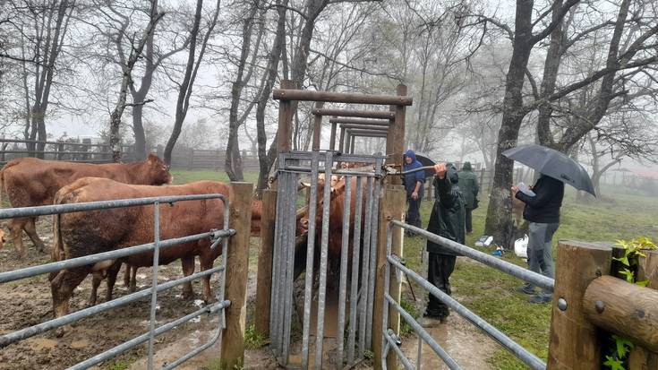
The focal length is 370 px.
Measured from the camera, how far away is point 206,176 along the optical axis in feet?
69.1

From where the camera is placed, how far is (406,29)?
571 inches

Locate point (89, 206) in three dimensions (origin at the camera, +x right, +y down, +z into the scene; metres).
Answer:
(-1.11, 0.10, 1.70)

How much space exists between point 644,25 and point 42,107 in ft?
66.7

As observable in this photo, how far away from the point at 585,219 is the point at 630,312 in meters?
16.4

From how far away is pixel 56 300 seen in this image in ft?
11.6

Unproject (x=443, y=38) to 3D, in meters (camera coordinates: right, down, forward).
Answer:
(5.10, -6.49, 16.36)

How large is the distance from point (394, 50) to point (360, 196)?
15.6m

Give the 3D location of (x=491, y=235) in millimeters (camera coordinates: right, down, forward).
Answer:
(3695, 1143, 8383)

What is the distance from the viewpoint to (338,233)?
4098mm

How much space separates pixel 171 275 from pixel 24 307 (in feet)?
5.61

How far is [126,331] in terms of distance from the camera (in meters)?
3.60

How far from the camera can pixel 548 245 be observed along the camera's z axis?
5.18 m

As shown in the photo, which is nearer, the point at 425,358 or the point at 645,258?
the point at 645,258

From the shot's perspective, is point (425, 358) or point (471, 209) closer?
point (425, 358)

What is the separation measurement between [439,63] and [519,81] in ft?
28.5

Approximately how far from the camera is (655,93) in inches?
348

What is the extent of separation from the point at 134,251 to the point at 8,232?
730 cm

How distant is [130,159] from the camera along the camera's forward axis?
21812 mm

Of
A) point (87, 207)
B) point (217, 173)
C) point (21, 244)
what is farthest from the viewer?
point (217, 173)

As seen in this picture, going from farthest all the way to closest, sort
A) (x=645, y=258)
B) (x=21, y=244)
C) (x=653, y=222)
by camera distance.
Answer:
(x=653, y=222) > (x=21, y=244) > (x=645, y=258)

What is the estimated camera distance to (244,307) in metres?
2.82

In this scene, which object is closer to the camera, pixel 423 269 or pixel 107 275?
pixel 423 269
